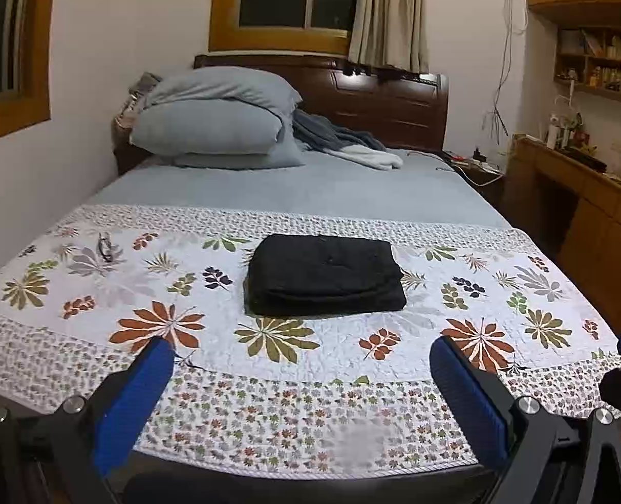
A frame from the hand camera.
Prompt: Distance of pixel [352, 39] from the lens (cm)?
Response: 175.2 centimeters

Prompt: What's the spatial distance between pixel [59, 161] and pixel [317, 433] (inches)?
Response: 72.1 inches

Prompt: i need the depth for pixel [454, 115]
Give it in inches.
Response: 82.7 inches

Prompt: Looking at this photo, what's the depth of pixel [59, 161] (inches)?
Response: 50.6 inches

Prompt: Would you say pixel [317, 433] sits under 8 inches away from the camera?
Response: no

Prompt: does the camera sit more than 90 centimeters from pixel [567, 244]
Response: yes

